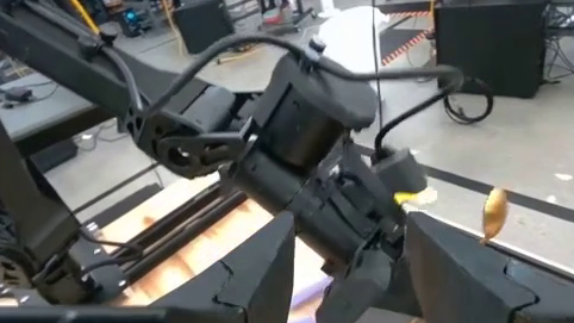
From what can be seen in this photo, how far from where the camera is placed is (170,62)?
4.42 meters

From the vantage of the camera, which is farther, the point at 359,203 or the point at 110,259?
the point at 110,259

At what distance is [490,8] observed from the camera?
1994 millimetres

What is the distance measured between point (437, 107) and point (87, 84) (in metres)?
2.37

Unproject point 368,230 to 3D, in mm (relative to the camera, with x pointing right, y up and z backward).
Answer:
(63, -53, -292)

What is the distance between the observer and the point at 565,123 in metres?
1.92

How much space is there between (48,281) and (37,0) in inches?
14.04

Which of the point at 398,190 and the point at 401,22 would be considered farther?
the point at 401,22

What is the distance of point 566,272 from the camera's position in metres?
0.38

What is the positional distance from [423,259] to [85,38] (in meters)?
0.30

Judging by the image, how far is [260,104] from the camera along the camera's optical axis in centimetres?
28.3

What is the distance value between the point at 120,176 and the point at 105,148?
0.59 m

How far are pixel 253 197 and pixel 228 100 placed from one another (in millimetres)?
81

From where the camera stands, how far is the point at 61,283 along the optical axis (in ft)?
1.71

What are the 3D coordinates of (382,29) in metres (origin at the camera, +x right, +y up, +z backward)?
(0.960, 1.316, -3.773)

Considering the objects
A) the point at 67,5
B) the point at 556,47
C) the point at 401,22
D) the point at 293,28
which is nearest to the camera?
the point at 67,5

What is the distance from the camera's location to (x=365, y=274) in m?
0.24

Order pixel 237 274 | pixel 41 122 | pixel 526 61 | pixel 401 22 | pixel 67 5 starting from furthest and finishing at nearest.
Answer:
pixel 401 22 → pixel 526 61 → pixel 67 5 → pixel 41 122 → pixel 237 274

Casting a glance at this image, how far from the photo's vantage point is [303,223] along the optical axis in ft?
0.97

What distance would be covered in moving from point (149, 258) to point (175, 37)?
200.20 inches

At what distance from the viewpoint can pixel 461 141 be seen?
2.03 m

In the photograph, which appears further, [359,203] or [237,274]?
[359,203]

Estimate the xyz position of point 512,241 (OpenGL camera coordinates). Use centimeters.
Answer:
(87.0, -30.8, -141.8)
